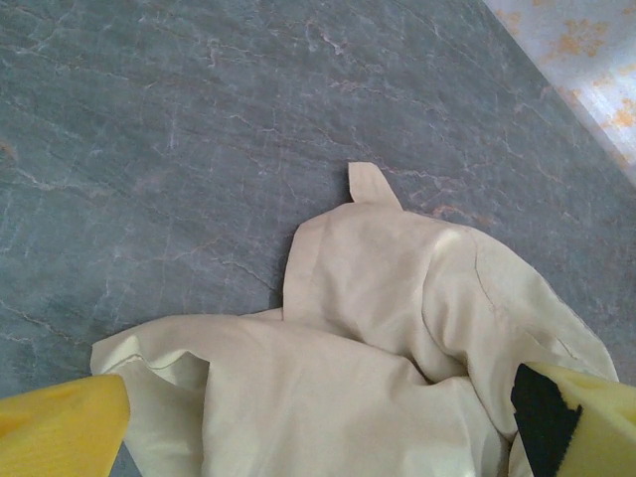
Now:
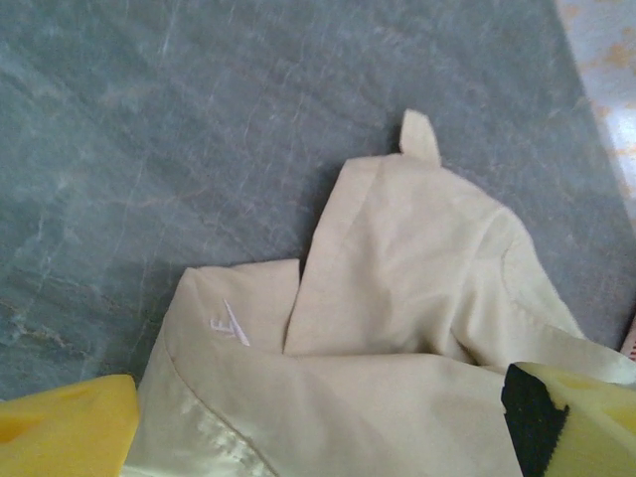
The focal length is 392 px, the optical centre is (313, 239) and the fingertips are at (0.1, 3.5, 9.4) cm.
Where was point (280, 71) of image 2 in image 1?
[260, 136]
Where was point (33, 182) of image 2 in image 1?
[98, 257]
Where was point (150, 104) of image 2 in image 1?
[168, 185]
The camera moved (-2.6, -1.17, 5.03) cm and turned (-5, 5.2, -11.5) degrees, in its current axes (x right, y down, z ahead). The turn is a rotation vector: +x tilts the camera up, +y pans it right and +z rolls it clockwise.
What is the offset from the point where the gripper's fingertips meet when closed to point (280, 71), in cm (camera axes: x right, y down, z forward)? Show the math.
In image 1: (260, 136)
Lens distortion: small
Corrected for the turn = (260, 136) rotated by (5, -5.2, 11.5) degrees = (248, 84)
Parallax in x = 248 - 280 = -32 px
Pixels from centre = 248 - 313 = -65 px
Depth = (focal length * move right - pixels from centre * move ahead) / parallax = (392 * (-2.6) - (-65) * 5.03) / (-32) = (-1019.2 - (-326.95)) / (-32) = -692.25 / (-32) = 21.6 cm
Right of the camera = (x - centre x) * depth / focal length = (280 - 313) * 21.6 / 392 = -1.8 cm
Down from the camera = (y - centre y) * depth / focal length = (71 - 239) * 21.6 / 392 = -9.3 cm
Offset = (right, down, depth) - fingertips = (-1.8, -9.3, 21.6) - (0.1, 3.5, 9.4) = (-1.9, -12.8, 12.2) cm
Between the fingers? no
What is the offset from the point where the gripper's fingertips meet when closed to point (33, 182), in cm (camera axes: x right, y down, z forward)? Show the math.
In image 1: (98, 257)
Lens distortion: small
Corrected for the turn = (98, 257) rotated by (5, -5.2, 11.5) degrees = (52, 173)
Parallax in x = 52 - 33 = 19 px
Pixels from centre = 52 - 313 = -261 px
Depth = (focal length * move right - pixels from centre * move ahead) / parallax = (392 * (-2.6) - (-261) * 5.03) / 19 = (-1019.2 - (-1312.83)) / 19 = 293.63 / 19 = 15.5 cm
Right of the camera ≈ -11.2 cm
Down from the camera ≈ -2.3 cm
Offset = (right, down, depth) - fingertips = (-11.2, -2.3, 15.5) - (0.1, 3.5, 9.4) = (-11.3, -5.8, 6.1) cm
Between the fingers? no
